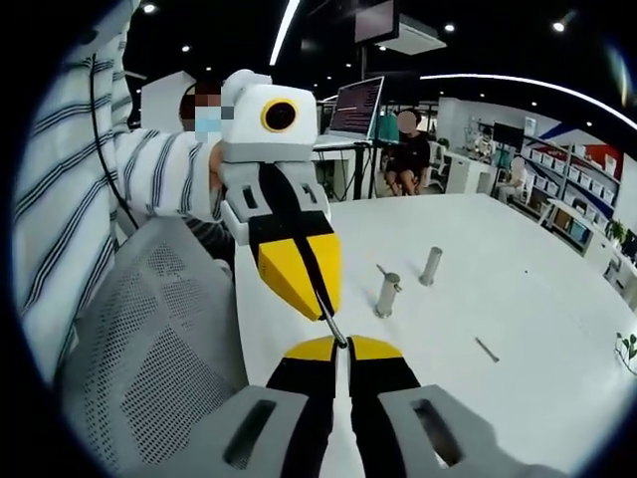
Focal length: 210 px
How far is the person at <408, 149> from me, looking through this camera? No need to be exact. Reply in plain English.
Looking through the camera, the person at <408, 149> is about 79 inches away.
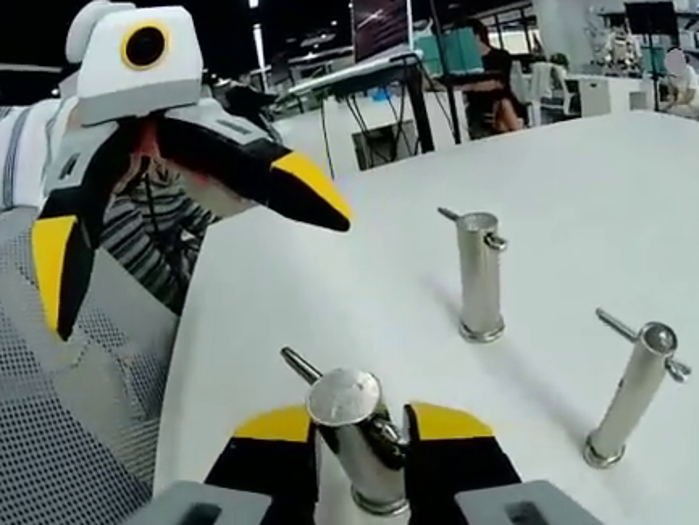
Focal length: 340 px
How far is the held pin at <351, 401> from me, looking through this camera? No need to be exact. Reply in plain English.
Looking through the camera, the held pin at <351, 401> is about 3 inches away.
